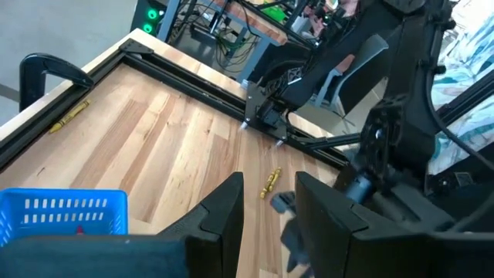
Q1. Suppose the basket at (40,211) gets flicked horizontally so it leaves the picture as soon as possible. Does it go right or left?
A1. left

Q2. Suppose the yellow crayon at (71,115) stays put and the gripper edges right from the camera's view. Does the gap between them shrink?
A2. no

